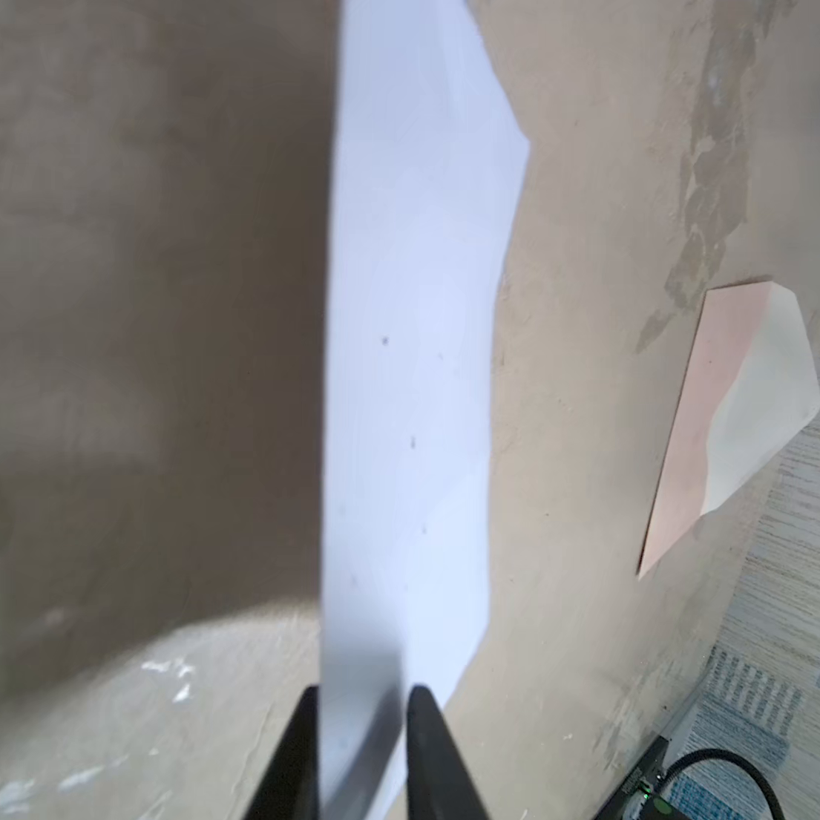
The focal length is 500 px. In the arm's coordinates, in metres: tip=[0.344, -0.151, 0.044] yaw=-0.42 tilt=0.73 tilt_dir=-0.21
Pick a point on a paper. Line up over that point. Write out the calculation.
Paper: at (749, 400)
Where the gripper would land: (362, 718)
Offset right in the picture ≈ 0.367 m
Offset up in the picture ≈ -0.012 m (measured in the arm's xy plane; from this camera angle, the point appears above the landing spot)
Picture right, in the arm's axes = (cos(yaw), sin(yaw)) = (cos(-0.42), sin(-0.42)) = (0.913, -0.408)
Picture up, in the arm's axes = (-sin(yaw), cos(yaw)) = (0.408, 0.913)
Move = offset right × picture right + offset up × picture up = 0.367 × (0.913, -0.408) + (-0.012) × (0.408, 0.913) = (0.330, -0.161) m
New position = tip + move = (0.344, -0.151) + (0.330, -0.161) = (0.674, -0.312) m
Distance to move = √(0.330² + (-0.161)²) = 0.367 m
Lined up already (within 0.02 m)? 0.367 ≥ 0.02, so no
